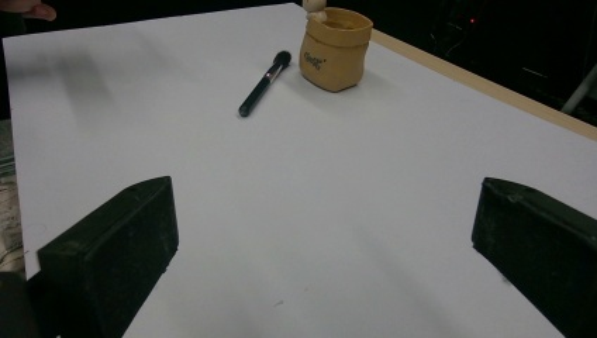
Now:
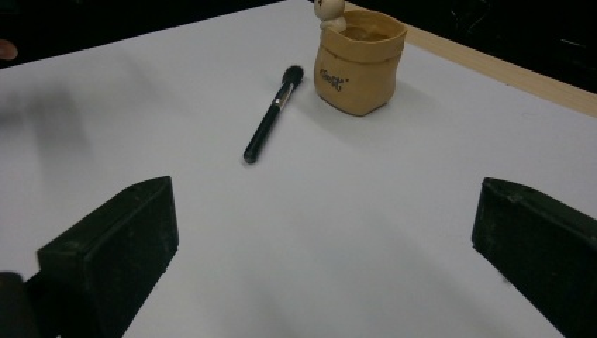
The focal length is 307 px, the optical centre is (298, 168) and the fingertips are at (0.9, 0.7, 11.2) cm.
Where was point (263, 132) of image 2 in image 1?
[256, 95]
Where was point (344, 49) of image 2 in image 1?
[323, 35]
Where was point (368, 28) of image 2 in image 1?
[344, 24]
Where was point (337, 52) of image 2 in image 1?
[318, 37]
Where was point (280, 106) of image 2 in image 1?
[270, 79]
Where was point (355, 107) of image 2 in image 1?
[331, 84]
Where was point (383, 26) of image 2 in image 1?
[356, 22]
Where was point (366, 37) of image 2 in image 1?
[342, 28]
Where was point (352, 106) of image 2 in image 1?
[328, 82]
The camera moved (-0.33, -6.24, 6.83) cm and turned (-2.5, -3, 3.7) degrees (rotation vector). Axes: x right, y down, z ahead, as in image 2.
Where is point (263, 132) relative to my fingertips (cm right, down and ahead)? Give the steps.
In image 1: (256, 95)
Lens distortion: small
Corrected for the turn = (256, 95) rotated by (2.5, 3, -3.7) degrees = (267, 84)
Shift in y = 84 - 132 = -48 px
Pixels from centre = 84 - 168 = -84 px
Depth = (focal length * move down - pixels from centre * move ahead) / shift = (307 * (-6.24) - (-84) * 6.83) / (-48) = (-1915.68 - (-573.72)) / (-48) = -1341.96 / (-48) = 28.0 cm
Right of the camera = (x - centre x) * depth / focal length = (263 - 298) * 28.0 / 307 = -3.2 cm
Down from the camera = (y - centre y) * depth / focal length = (132 - 168) * 28.0 / 307 = -3.3 cm
From the fingertips = (right, down, depth) - fingertips = (-3.2, -3.3, 28.0) - (0.9, 0.7, 11.2) = (-4.1, -4.0, 16.8) cm
Between the fingers? no
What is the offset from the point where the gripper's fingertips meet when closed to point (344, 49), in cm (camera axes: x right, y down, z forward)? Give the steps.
In image 1: (323, 35)
Lens distortion: small
Corrected for the turn = (323, 35) rotated by (2.5, 3, -3.7) degrees = (331, 16)
Shift in y = 16 - 49 = -33 px
Pixels from centre = 16 - 168 = -152 px
Depth = (focal length * move down - pixels from centre * move ahead) / shift = (307 * (-6.24) - (-152) * 6.83) / (-33) = (-1915.68 - (-1038.16)) / (-33) = -877.52 / (-33) = 26.6 cm
Right of the camera = (x - centre x) * depth / focal length = (344 - 298) * 26.6 / 307 = 4.0 cm
Down from the camera = (y - centre y) * depth / focal length = (49 - 168) * 26.6 / 307 = -10.3 cm
From the fingertips = (right, down, depth) - fingertips = (4.0, -10.3, 26.6) - (0.9, 0.7, 11.2) = (3.1, -11.0, 15.4) cm
Between the fingers? no
